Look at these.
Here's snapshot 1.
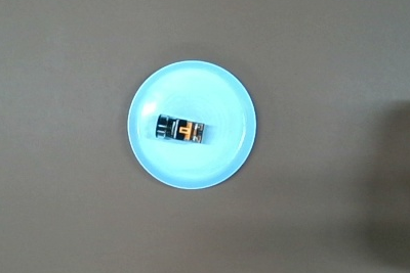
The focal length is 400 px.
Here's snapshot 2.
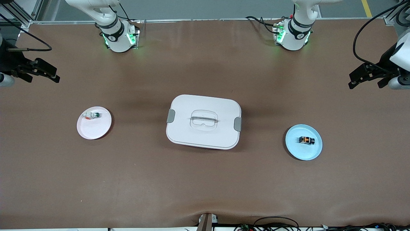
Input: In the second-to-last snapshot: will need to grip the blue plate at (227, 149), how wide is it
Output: about 0.186 metres
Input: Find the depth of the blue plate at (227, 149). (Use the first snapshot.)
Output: about 0.590 metres
